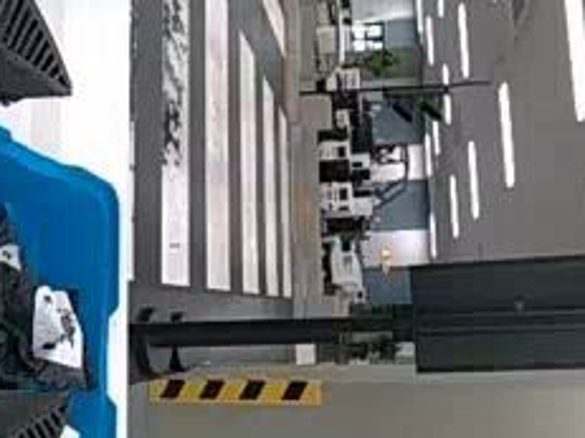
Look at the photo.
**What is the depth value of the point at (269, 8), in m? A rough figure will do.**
6.21 m

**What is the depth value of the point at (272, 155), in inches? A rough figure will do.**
232 in

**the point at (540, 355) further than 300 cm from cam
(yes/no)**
No

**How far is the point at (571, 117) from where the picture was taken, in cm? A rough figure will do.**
467 cm

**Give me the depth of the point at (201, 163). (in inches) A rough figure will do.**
137 in

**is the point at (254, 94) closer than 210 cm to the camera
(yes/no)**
No

